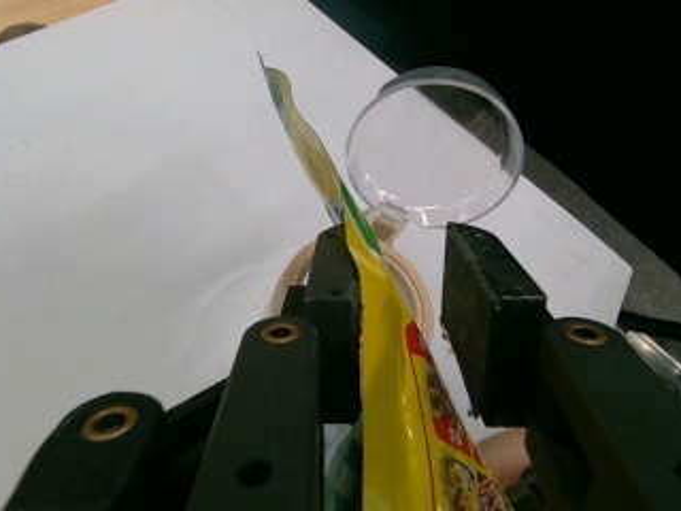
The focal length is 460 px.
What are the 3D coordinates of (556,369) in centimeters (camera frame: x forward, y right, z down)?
(6.7, 3.2, 1.7)

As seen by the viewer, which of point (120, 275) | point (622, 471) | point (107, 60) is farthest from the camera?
point (107, 60)

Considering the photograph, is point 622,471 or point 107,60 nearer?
point 622,471

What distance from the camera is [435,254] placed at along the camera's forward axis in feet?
1.23

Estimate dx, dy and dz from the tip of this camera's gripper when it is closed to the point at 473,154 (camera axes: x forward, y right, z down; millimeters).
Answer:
(99, 47, -53)

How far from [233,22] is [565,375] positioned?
43.8 centimetres

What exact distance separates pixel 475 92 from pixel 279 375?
0.16 meters

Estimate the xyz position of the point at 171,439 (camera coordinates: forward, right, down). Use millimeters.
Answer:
(65, -24, 26)

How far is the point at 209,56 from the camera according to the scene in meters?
0.39

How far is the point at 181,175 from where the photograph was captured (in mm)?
330

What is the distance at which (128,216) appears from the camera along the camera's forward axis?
304mm

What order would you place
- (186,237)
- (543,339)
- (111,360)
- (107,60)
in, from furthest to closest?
(107,60)
(186,237)
(111,360)
(543,339)

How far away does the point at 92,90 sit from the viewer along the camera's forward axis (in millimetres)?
337

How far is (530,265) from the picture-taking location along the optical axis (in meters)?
0.40

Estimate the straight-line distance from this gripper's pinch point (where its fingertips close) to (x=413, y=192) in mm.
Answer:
128

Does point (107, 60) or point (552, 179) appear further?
point (552, 179)

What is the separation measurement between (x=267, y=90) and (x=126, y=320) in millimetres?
224

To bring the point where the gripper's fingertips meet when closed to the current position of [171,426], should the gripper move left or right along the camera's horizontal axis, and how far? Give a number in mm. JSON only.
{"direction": "left", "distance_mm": 38}

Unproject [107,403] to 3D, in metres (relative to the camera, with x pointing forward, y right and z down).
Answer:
(0.062, -0.031, 0.020)

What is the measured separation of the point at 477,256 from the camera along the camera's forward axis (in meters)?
0.09

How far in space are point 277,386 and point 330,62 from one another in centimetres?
42.5

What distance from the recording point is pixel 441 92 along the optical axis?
0.629 feet

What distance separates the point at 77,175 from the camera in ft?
1.00

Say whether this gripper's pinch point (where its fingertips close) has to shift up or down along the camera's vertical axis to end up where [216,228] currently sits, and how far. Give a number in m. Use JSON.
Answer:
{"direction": "up", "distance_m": 0.025}

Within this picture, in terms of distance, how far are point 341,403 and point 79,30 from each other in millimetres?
395

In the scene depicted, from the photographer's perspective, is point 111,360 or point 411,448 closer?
point 411,448

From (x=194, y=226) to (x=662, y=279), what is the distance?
154.2 centimetres
